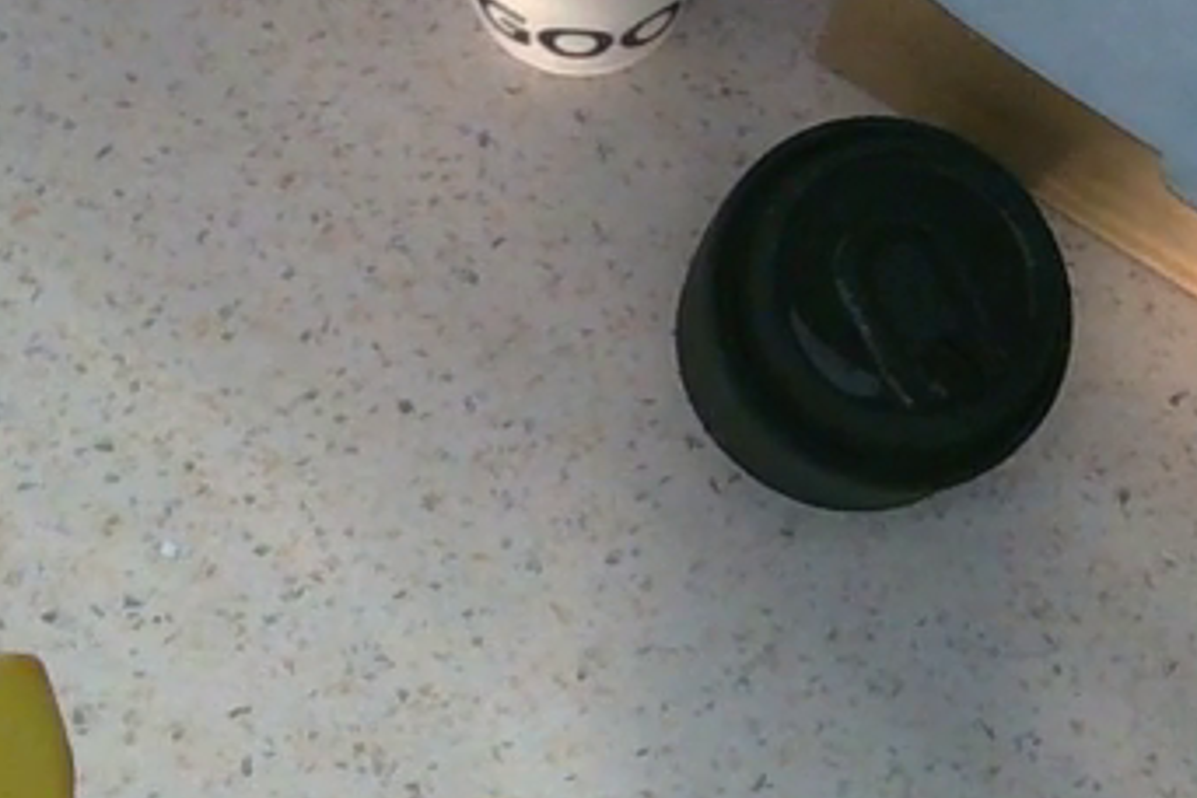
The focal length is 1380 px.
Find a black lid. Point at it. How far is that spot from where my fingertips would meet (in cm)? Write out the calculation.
Where the fingertips would meet: at (743, 722), depth ≈ 9.3 cm
Black lid: at (876, 309), depth ≈ 30.4 cm
Ahead = object depth − fingertip depth = 30.4 − 9.3 = 21.1 cm
Right of the fingertips ≈ 3.3 cm
Down from the fingertips ≈ -1.3 cm
Distance = √(ahead² + right² + down²) = √(21.1² + 3.3² + (-1.3)²) = 21.4 cm
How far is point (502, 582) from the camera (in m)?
0.32
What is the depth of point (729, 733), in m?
0.32
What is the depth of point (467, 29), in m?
0.38
